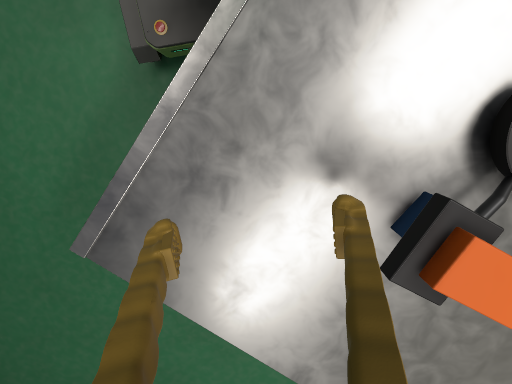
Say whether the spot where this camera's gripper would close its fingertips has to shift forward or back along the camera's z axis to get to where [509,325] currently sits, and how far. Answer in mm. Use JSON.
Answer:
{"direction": "forward", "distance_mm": 61}

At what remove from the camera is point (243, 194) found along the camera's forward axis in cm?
43.9

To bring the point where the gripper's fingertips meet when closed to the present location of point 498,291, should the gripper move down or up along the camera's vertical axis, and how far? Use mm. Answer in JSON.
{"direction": "down", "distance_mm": 63}

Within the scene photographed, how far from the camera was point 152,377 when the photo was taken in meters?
0.08

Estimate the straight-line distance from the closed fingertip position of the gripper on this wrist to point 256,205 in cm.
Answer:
27.1

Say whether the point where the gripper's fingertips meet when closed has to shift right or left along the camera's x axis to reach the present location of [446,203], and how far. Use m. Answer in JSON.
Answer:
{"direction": "right", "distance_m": 0.162}

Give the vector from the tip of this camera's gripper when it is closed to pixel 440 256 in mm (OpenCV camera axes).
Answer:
(160, 35, 60)

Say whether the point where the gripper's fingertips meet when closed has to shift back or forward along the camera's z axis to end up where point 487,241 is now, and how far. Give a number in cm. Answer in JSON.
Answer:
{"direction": "forward", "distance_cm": 6.3}

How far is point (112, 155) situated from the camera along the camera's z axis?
4.288 ft

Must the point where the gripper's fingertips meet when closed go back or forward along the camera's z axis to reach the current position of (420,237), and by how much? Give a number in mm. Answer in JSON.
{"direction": "forward", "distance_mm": 64}

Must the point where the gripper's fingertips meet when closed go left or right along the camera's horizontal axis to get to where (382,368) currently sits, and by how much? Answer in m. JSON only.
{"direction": "right", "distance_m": 0.029}

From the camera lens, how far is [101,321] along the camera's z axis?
1.56 metres

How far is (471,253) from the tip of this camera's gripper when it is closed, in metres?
0.18

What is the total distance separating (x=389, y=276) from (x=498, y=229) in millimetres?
99

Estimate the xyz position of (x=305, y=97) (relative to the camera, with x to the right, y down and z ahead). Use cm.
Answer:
(7.4, -14.1, 39.8)

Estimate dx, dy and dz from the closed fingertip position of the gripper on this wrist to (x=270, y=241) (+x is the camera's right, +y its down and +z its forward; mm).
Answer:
(25, 64, 288)

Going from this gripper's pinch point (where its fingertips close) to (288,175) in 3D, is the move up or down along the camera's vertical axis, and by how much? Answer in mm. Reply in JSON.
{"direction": "up", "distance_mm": 47}

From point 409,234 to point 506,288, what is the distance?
0.08 m

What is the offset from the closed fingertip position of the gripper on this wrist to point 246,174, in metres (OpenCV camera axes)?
(-0.015, -0.049, 0.258)

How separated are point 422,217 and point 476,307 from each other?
85 mm
